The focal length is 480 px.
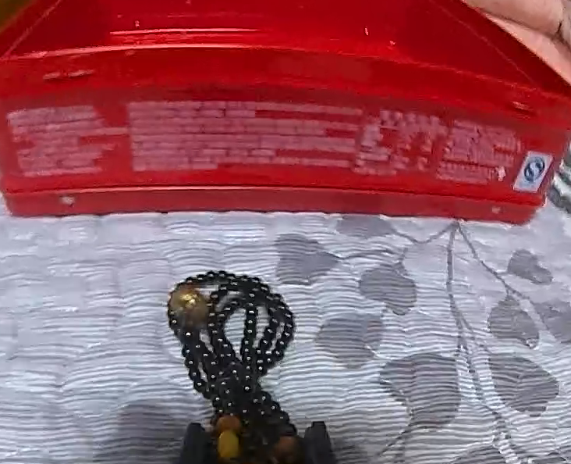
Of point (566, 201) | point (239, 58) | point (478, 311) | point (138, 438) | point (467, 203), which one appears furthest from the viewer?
point (566, 201)

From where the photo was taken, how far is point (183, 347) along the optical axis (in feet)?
0.43

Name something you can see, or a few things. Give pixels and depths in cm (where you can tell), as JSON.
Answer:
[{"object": "open red tin box", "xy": [271, 95], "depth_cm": 15.6}, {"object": "black bead necklace", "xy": [236, 345]}]

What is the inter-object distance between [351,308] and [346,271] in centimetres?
1.7

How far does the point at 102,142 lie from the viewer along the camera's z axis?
0.16m

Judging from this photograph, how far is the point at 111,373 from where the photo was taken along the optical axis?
12.8cm

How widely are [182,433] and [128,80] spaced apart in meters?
0.11

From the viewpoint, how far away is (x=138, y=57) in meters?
0.14

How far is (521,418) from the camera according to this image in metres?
0.13

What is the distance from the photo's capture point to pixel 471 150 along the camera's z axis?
18.0 centimetres

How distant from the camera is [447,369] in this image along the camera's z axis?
0.475ft

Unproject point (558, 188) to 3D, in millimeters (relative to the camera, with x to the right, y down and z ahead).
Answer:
(157, -31, 245)

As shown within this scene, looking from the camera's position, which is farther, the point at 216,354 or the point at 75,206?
the point at 75,206

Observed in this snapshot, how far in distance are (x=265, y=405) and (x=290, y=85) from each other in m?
0.10

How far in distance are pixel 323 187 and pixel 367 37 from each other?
9.30 inches

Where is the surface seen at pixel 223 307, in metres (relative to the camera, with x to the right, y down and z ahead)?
(-0.018, 0.022, 0.138)

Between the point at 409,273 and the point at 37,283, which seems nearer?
the point at 37,283

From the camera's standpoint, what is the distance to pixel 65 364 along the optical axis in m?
0.13
